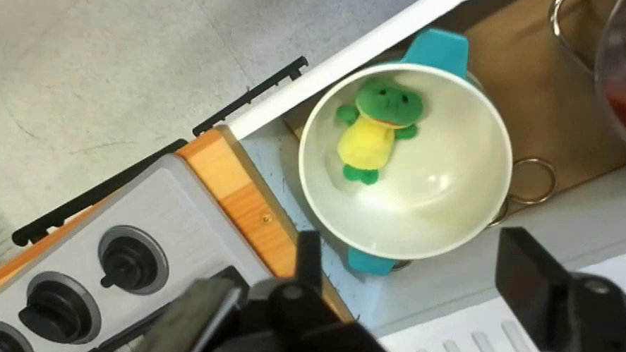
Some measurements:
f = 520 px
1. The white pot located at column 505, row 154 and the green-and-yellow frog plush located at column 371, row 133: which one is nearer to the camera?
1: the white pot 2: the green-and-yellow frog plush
1
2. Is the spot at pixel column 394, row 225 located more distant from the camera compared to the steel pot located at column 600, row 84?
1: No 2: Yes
2
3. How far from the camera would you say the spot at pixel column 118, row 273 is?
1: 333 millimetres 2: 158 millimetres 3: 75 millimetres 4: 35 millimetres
1
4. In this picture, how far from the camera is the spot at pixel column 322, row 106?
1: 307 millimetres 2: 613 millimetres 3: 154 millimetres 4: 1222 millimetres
1
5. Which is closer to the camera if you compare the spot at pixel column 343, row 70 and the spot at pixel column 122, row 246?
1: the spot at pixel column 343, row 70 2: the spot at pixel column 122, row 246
1
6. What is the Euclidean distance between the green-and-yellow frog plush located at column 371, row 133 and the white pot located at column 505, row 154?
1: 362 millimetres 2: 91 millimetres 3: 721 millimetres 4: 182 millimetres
2
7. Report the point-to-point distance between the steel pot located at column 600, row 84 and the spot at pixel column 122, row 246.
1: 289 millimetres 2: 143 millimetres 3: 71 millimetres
1
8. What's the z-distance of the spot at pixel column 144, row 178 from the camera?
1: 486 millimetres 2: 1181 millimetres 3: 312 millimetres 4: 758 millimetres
3
